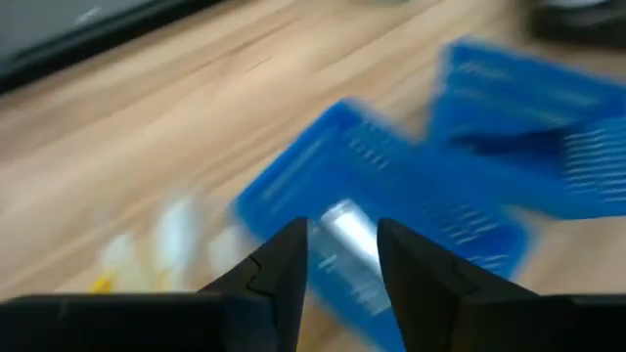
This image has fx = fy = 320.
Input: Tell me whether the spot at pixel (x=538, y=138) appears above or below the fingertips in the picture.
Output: Above.
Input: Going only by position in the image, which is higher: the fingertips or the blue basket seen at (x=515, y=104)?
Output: The blue basket seen at (x=515, y=104).
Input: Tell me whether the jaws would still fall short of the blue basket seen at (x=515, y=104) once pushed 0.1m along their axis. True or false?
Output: True.
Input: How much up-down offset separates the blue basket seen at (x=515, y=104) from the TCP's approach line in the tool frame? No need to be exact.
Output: Up by 0.02m.
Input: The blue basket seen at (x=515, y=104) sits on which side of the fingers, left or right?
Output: Right.
